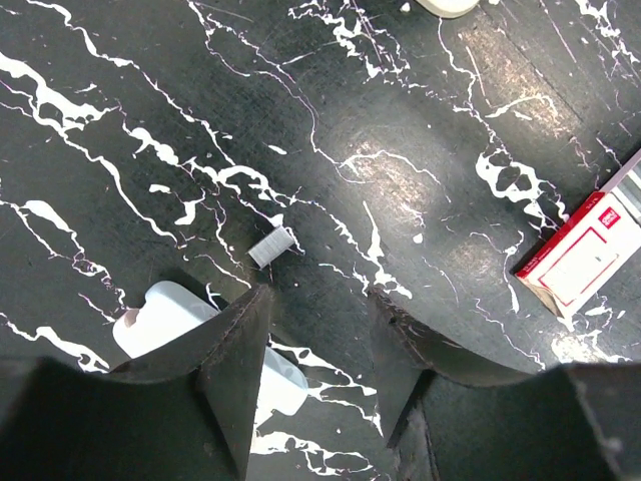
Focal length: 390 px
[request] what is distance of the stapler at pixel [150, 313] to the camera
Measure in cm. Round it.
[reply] 20
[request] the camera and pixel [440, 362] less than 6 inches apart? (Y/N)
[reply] Y
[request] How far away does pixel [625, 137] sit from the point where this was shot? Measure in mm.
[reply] 227
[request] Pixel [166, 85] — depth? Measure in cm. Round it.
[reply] 21
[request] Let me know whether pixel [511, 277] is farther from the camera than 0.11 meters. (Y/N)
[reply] Y
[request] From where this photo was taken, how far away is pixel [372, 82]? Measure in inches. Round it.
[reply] 8
